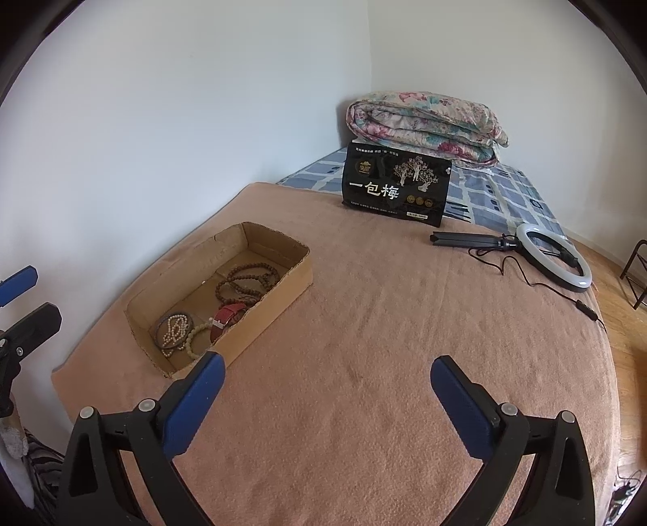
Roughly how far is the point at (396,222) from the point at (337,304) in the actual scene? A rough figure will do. 265 millimetres.
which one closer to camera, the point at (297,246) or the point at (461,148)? The point at (297,246).
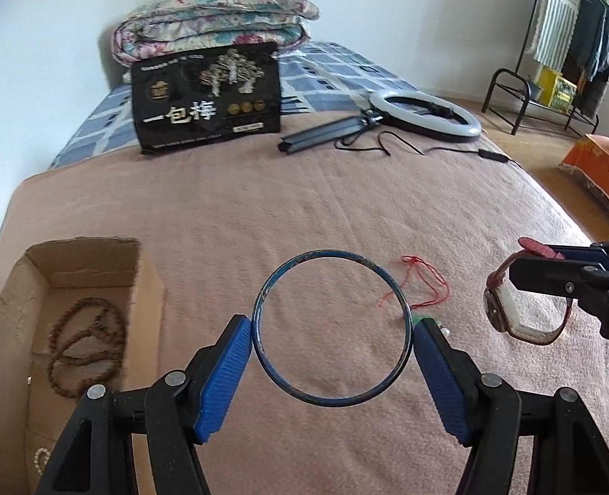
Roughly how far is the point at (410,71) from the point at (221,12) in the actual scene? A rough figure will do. 1310 millimetres.
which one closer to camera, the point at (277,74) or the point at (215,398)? The point at (215,398).
